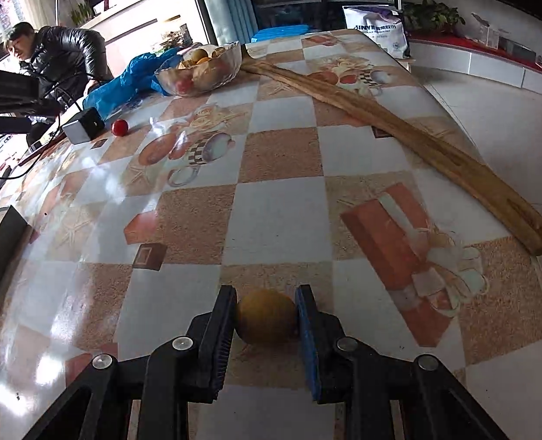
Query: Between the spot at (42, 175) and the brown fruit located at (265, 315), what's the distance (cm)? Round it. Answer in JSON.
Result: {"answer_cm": 43}
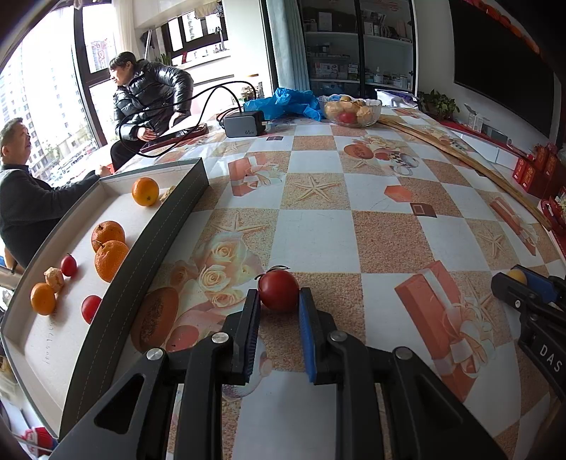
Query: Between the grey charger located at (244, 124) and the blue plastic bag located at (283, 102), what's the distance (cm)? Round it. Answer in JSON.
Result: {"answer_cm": 11}
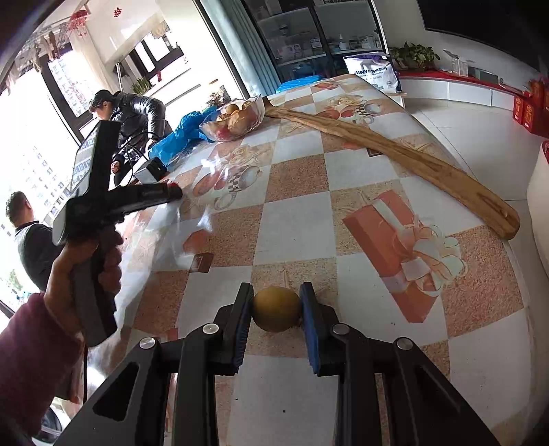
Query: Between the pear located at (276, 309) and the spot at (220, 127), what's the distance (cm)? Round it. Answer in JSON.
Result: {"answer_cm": 31}
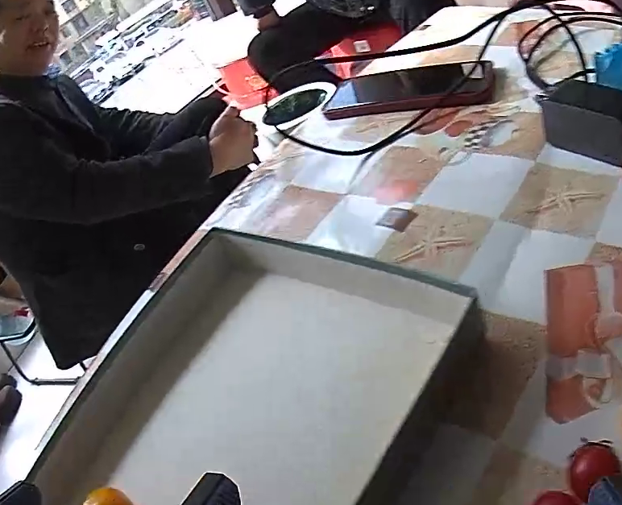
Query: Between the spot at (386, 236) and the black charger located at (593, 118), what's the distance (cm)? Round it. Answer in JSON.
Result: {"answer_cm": 16}
